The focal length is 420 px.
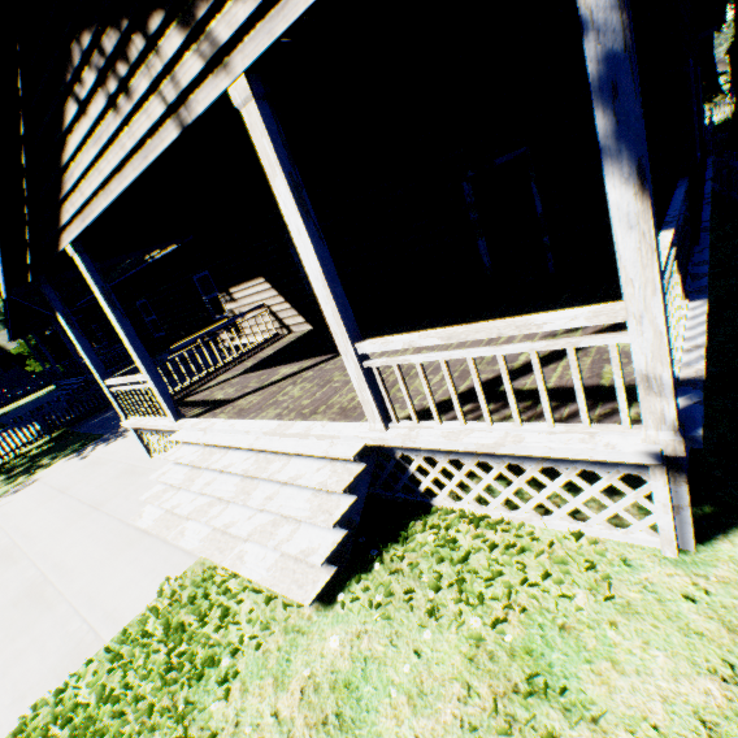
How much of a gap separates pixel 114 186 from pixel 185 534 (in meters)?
4.65

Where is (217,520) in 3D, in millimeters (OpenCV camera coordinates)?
(-1984, 1989, 5324)

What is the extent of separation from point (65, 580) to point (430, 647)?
584 centimetres

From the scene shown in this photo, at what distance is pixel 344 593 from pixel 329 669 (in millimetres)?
730

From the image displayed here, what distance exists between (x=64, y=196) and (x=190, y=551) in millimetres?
5405

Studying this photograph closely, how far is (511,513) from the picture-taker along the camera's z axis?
410 cm

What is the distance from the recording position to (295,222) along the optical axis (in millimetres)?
3801

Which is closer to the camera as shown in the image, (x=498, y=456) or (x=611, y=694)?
(x=611, y=694)

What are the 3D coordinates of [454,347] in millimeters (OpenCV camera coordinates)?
(1268, -308, 6286)

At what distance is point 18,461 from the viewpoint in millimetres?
14328

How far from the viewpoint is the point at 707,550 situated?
320 cm

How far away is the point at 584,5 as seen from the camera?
2131 mm

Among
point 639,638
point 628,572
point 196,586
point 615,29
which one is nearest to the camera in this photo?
point 615,29

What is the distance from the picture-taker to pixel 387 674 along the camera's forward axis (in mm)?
3133

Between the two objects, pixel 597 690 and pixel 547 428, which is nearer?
pixel 597 690

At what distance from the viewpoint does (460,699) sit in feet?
9.23

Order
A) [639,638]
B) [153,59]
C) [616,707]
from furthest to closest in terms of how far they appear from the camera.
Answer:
[153,59]
[639,638]
[616,707]

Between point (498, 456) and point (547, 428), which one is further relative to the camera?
point (498, 456)

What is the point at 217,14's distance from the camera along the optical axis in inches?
128

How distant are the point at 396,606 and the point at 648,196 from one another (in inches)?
141

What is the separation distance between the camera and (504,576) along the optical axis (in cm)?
358

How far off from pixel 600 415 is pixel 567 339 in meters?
0.95

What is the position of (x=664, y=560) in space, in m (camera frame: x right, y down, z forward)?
(2.28, 1.49, 3.24)
